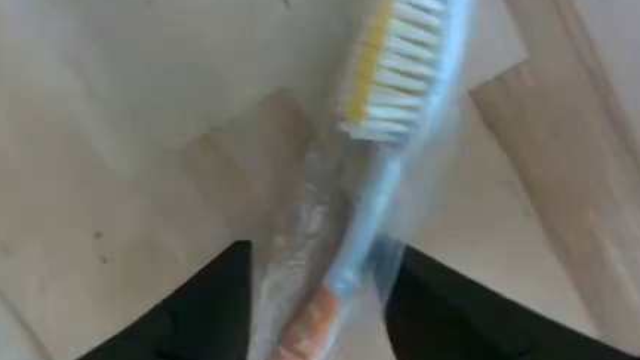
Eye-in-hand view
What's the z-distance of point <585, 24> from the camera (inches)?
Its depth is about 3.6 inches.

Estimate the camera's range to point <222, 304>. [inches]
It's 2.9 inches away.

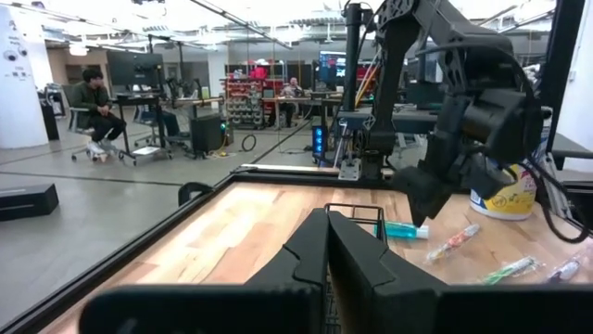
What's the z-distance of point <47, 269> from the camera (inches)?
Its depth is about 62.2 inches.

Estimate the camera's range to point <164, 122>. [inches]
It's 144.7 inches away.

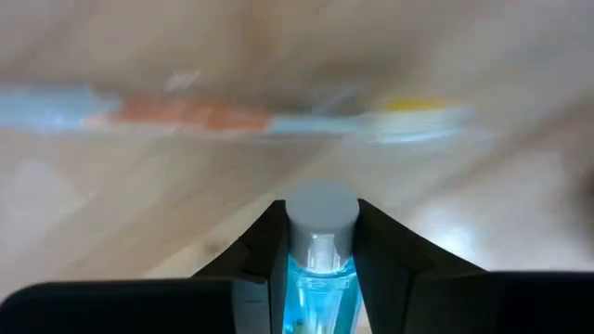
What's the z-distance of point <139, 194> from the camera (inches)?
Its depth is about 5.1 inches.

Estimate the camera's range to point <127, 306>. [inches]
It's 1.3 inches away.

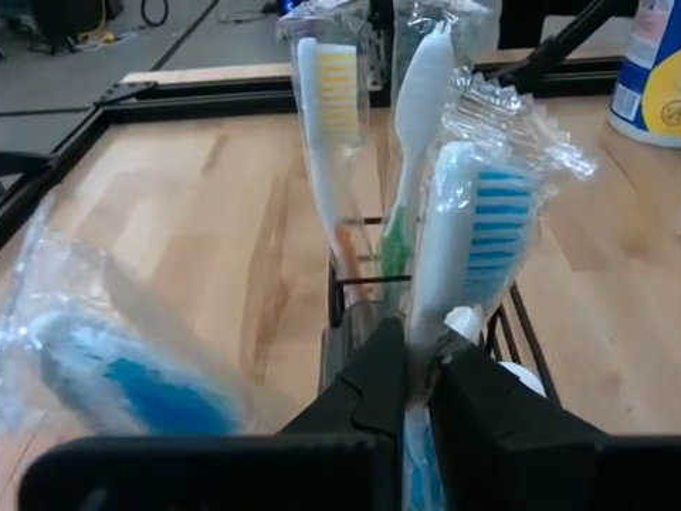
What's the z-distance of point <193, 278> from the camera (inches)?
Its depth is about 15.4 inches.

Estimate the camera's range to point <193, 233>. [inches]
It's 17.4 inches away.

